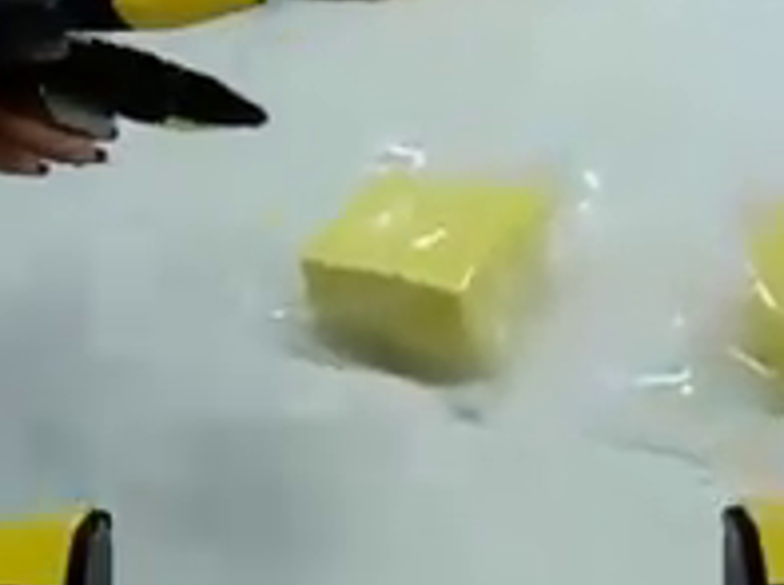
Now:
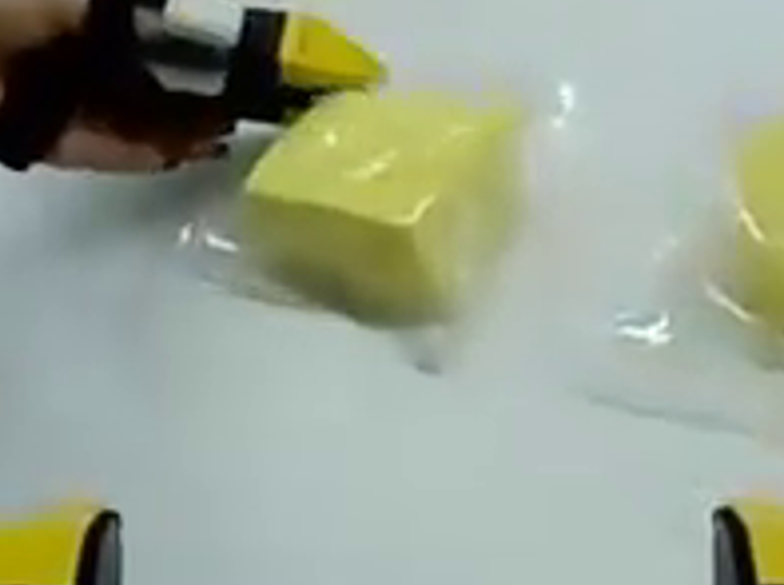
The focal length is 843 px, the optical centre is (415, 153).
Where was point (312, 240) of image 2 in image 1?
[364, 305]
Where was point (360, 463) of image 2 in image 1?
[411, 501]
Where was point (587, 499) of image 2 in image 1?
[621, 529]
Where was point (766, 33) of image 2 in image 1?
[771, 130]
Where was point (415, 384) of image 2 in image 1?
[459, 432]
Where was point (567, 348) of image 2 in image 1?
[599, 401]
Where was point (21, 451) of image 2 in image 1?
[74, 489]
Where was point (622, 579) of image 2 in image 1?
out of view
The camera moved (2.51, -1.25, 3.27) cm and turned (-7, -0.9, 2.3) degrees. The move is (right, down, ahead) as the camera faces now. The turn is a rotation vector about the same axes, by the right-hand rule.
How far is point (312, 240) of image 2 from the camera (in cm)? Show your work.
In image 1: (364, 305)
Lens distortion: small
With the camera's turn undone = (364, 305) rotated by (7, 0.9, -2.3) degrees = (382, 202)
Parallax in x = 382 − 312 = 70 px
Pixels from centre = 382 − 415 = -33 px
Depth = (focal length × move right − pixels from centre × move ahead) / parallax = (843 × 2.51 − (-33) × 3.27) / 70 = (2115.93 − (-107.91)) / 70 = 2223.84 / 70 = 31.8 cm
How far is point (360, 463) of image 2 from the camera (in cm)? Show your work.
In image 1: (411, 501)
Lens distortion: too large to triangulate
Estimated depth ≈ 25.7 cm
